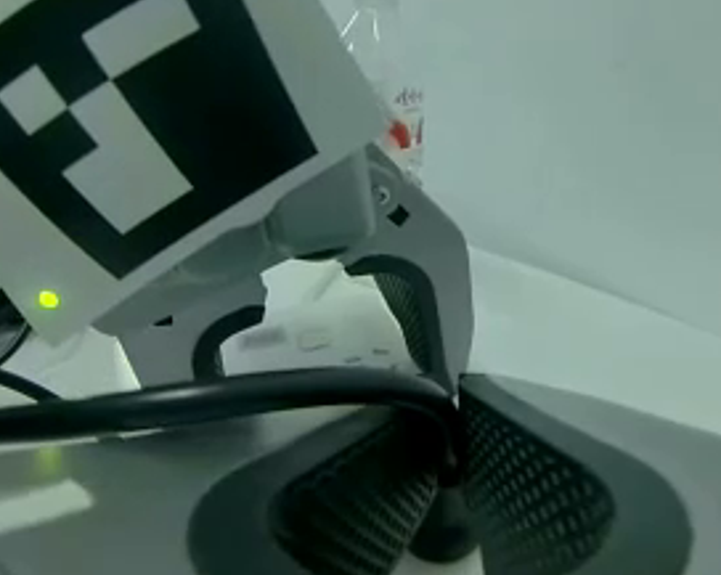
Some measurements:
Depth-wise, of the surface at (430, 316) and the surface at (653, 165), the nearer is the surface at (430, 316).
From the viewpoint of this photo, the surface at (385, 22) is 8.9 inches away.
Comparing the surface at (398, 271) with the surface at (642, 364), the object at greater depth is the surface at (642, 364).
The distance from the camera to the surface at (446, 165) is 15.4 inches.
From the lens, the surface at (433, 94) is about 14.7 inches away.
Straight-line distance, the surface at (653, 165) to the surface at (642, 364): 5.3 inches.
